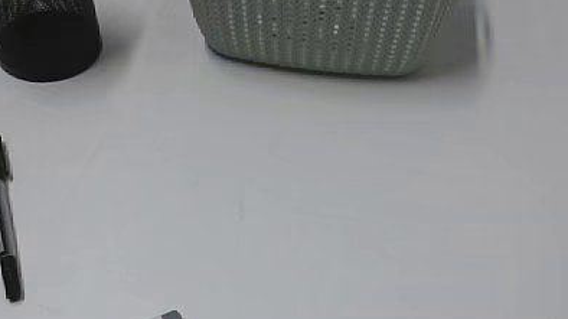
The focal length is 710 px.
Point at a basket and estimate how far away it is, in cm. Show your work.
Location: (343, 10)
Edge pixels: (193, 11), (449, 11)
Apparent size = 449 - 193 = 256 px
Actual size: about 17.5 cm
Distance from the camera = focal length * actual size / apparent size = 710 * 17.5 / 256 = 48.5 cm
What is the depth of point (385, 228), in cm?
43.4
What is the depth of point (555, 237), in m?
0.435
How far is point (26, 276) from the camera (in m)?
0.401
